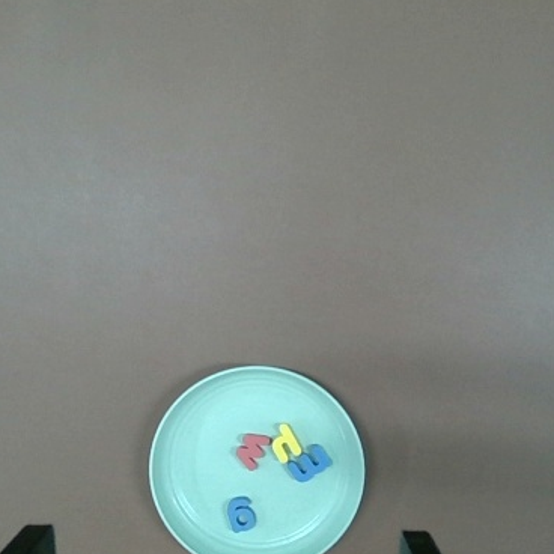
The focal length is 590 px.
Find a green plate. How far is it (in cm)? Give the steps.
Position in the image: (295, 517)
Opposite edges: (149, 470), (363, 470)
Size in pixels = 363 - 149 = 214 px
Actual size ≈ 19.9 cm
Distance from the camera = focal length · actual size / size in pixels = 590 · 19.9 / 214 = 54.9 cm
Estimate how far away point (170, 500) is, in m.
0.556
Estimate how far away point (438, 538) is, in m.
0.571
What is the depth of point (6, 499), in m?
0.572
